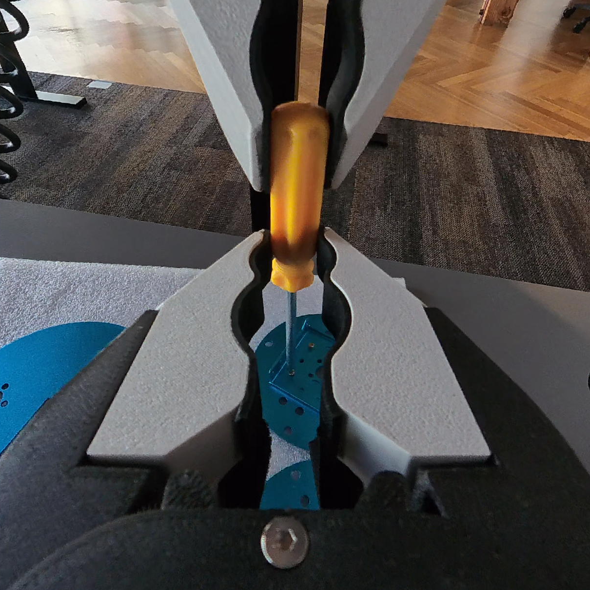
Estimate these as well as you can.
Please compute the straight-line distance between the orange-handled screwdriver seen at column 298, row 186 and the small blue perforated bracket seen at column 298, row 383. Measure in cm. -> 13.0
the camera and the orange-handled screwdriver seen at column 298, row 186 more than 20 cm apart? Yes or no? -> no
Based on this photo, what's the distance between point column 101, row 316 and point column 266, row 362, in cm? -> 10.6
Please tell me the depth of the small blue perforated bracket seen at column 298, row 383 as seen from the camera. Measure in cm. -> 21.4
Depth comparison between point column 518, row 153 and point column 363, row 515: which is farther? -> point column 518, row 153
How far is point column 298, row 163 from where the picture was taken, in cm? -> 10.4
depth from camera for point column 65, row 157
Measure in cm. -> 152.4
What's the as-the-crow-flies distance from point column 26, row 531 to point column 298, row 163, in cm? -> 9.2
